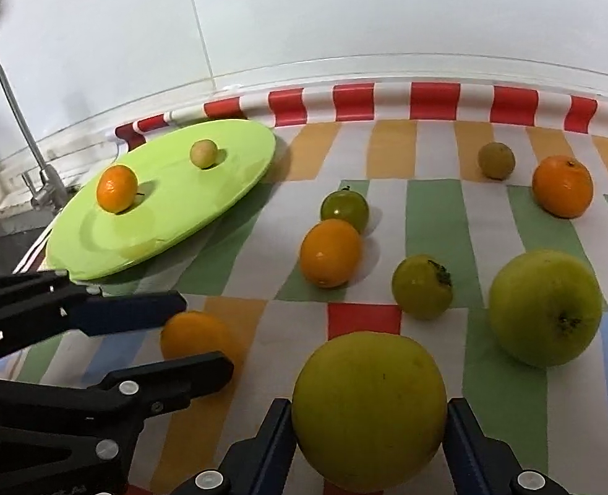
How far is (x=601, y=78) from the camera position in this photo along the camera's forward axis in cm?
26.1

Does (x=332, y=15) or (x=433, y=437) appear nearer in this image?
(x=433, y=437)

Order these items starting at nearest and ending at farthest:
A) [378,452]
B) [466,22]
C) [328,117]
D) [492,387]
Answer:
1. [378,452]
2. [492,387]
3. [466,22]
4. [328,117]

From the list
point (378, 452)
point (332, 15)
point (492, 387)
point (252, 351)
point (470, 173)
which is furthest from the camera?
point (332, 15)

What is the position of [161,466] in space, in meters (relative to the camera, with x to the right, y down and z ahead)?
(-0.067, 0.092, 0.141)

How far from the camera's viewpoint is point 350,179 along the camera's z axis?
0.28 metres

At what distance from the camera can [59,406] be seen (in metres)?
0.09

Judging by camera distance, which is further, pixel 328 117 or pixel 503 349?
pixel 328 117

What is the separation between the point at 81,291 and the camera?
15.7 cm

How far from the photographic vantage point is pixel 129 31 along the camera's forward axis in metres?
0.36

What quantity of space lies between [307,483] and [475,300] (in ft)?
0.38

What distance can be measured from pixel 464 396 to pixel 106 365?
0.19 metres

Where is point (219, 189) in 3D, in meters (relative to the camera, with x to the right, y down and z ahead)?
(-0.066, -0.045, 0.290)

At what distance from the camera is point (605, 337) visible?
13.6cm

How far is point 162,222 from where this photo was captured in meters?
0.28

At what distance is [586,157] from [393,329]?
24.4 cm

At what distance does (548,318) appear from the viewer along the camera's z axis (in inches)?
4.58

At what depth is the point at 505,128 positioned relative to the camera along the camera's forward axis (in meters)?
0.30

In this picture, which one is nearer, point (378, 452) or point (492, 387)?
point (378, 452)

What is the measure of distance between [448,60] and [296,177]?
0.606ft

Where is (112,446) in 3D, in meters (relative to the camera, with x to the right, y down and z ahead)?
(-0.058, 0.053, 0.089)

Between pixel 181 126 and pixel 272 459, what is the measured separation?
0.40 metres

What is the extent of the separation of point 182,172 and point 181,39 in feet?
0.53
